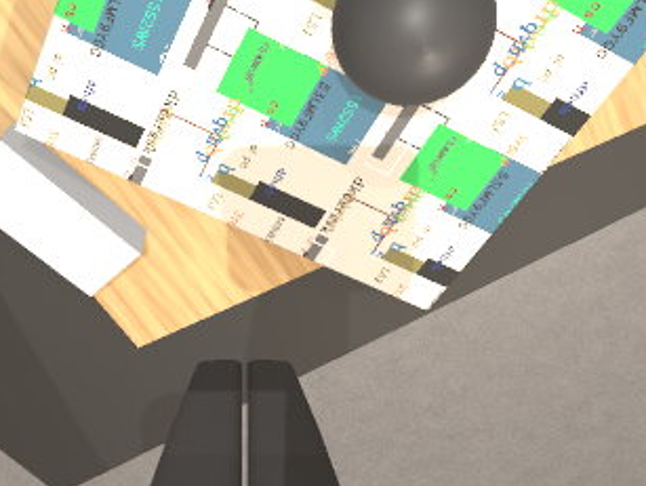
### What's the camera depth reading for the block at <51, 211>?
31.9 cm.

### Work out how far the ball at <413, 22> is from the block at <51, 211>.
19.1 cm.

### Estimate the distance that separates the point at <55, 133> and the point at <426, 463>.
175.7 cm.

### How far from the camera would you say the ball at <413, 22> is?
22.6 cm.

